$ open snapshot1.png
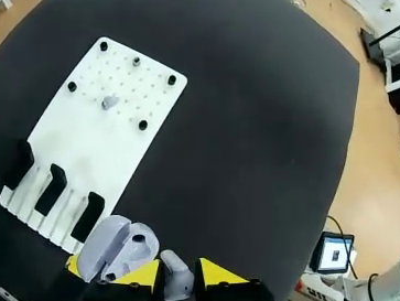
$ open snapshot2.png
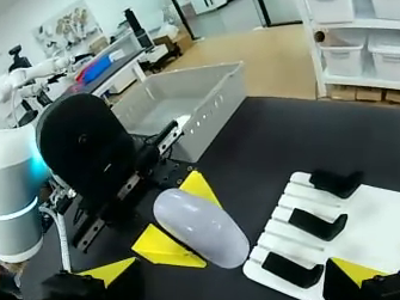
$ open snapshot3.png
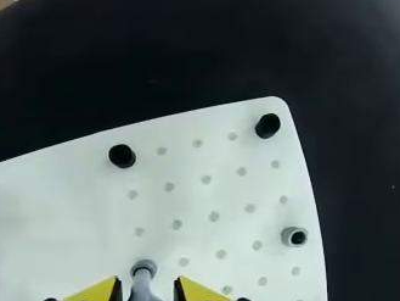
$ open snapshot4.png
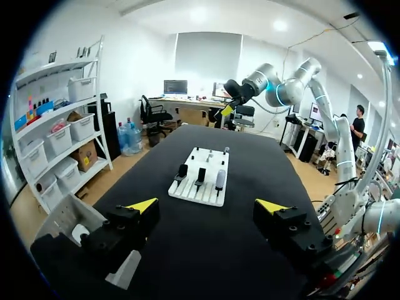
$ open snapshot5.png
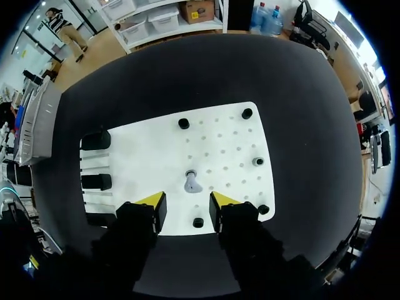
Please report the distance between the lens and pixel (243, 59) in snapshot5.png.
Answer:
18 cm
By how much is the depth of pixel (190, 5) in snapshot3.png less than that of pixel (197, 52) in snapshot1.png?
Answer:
18 cm
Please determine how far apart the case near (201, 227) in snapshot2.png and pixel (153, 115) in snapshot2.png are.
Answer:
61 cm
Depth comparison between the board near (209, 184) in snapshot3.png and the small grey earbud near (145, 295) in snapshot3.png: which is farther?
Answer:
the board
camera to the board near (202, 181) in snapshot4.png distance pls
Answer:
39 cm
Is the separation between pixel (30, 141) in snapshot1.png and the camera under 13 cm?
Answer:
nope
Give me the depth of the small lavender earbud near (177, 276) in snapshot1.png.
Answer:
11 cm
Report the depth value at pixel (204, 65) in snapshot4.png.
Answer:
258 cm
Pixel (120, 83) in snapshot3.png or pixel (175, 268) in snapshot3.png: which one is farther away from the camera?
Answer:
pixel (120, 83) in snapshot3.png
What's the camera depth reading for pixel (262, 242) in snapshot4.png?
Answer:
23 cm
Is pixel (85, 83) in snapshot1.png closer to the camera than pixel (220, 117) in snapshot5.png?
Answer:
nope
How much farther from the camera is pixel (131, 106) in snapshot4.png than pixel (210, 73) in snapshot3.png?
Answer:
201 cm
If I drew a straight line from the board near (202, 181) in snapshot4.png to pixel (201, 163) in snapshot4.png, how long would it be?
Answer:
11 cm
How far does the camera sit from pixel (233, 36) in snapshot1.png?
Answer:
38 cm
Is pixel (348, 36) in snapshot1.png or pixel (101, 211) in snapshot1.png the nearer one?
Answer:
pixel (101, 211) in snapshot1.png
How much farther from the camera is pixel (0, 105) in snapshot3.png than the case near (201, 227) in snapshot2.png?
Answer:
4 cm
